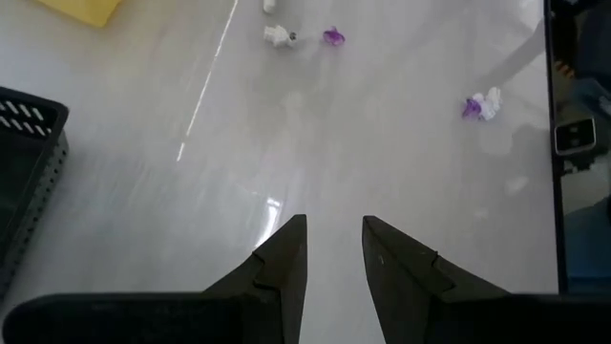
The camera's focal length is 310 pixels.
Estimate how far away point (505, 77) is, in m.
0.411
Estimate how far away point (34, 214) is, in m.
0.201
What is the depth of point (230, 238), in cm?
25.5
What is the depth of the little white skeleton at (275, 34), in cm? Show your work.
Real span ≈ 3.2 cm
Endpoints: (264, 29), (294, 44)
Span in the image = √((294 - 264)² + (44 - 29)²) = 34 px
Depth = focal length × real span / span in the image = 310 × 3.2 / 34 = 29.2 cm
